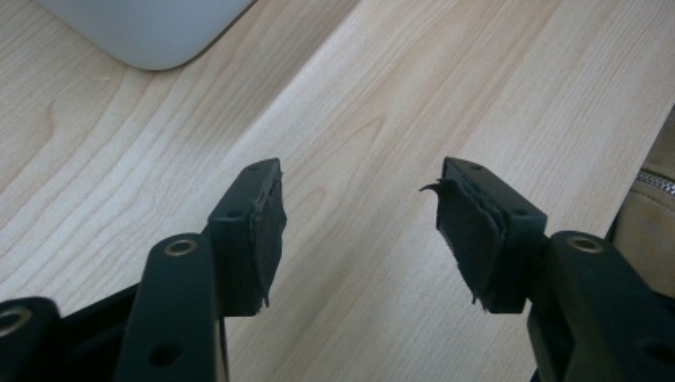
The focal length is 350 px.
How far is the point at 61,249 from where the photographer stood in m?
0.153

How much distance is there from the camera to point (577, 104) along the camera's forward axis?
18.8cm

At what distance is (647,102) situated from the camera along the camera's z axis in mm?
191

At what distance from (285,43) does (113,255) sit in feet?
0.439

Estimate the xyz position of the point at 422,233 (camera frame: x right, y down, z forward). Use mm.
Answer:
(41, 20, 165)

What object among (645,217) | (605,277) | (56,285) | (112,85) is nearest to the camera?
(605,277)

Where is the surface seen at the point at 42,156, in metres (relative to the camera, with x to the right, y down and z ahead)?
(-0.139, -0.016, 0.161)

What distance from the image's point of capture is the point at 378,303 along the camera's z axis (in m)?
0.156

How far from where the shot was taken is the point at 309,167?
169 mm

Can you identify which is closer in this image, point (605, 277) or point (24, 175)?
point (605, 277)

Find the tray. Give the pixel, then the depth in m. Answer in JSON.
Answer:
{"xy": [150, 35], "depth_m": 0.150}

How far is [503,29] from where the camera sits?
196 mm

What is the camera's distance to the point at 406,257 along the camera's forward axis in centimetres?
16.2

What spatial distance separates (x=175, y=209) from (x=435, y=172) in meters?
0.126

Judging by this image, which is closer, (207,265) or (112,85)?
(207,265)

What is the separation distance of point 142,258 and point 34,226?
51 millimetres

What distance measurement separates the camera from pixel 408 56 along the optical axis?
18.8cm

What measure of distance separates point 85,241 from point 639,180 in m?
0.301
